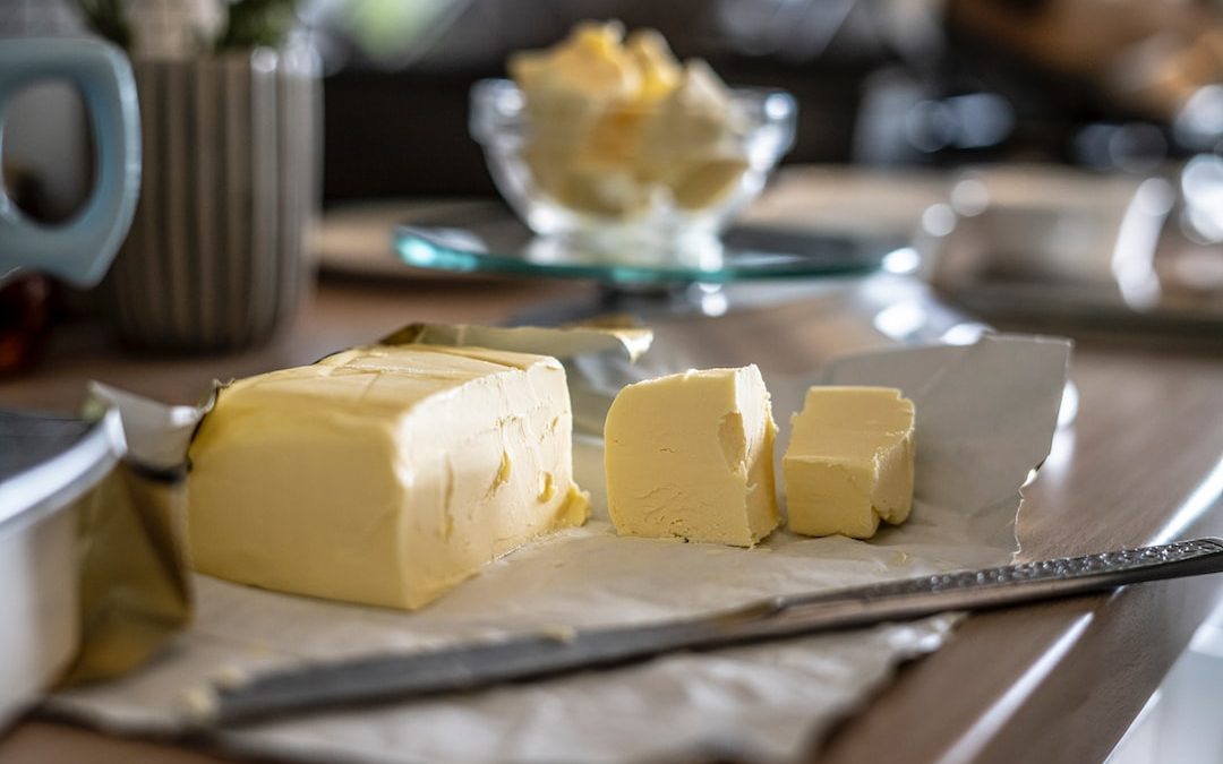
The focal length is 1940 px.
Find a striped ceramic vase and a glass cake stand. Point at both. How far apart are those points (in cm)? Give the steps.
Striped ceramic vase: at (220, 200), depth ≈ 81.6 cm
Glass cake stand: at (629, 260), depth ≈ 86.2 cm
Offset across the image ≈ 17.4 cm
Depth offset = 86.2 - 81.6 = 4.6 cm
Straight-line distance = √(offset across the image² + depth offset²) = √(17.4² + 4.6²) = 18.0 cm
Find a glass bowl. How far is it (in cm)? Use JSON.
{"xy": [631, 165], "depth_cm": 88.5}
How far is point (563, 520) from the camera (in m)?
0.649
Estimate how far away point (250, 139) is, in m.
0.817
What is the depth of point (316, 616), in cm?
57.7
